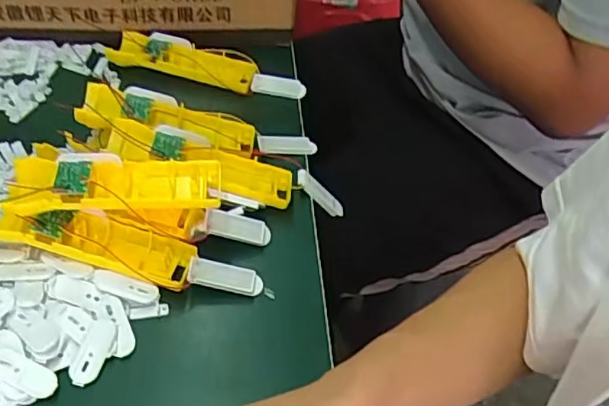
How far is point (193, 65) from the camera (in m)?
0.62
